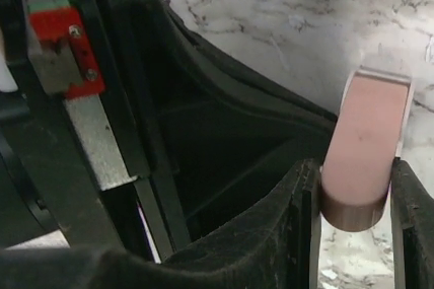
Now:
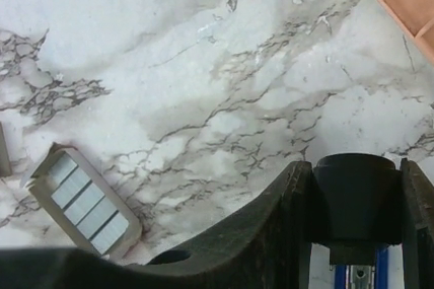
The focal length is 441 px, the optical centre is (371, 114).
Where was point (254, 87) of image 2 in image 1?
out of view
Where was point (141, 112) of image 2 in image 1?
out of view
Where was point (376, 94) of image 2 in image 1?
out of view
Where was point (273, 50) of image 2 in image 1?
out of view
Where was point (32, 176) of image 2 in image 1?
out of view
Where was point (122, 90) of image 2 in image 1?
out of view
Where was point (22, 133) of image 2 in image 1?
out of view
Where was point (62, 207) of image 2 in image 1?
out of view
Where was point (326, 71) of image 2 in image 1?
out of view
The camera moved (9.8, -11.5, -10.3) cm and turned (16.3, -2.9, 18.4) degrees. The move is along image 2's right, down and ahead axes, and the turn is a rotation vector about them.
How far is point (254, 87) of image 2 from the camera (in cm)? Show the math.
Match in image 1: out of view, so can't triangulate
Depth by eye ≈ 27.2 cm
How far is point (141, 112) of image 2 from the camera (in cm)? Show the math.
Match in image 1: out of view, so can't triangulate
Depth by eye ≈ 28.5 cm
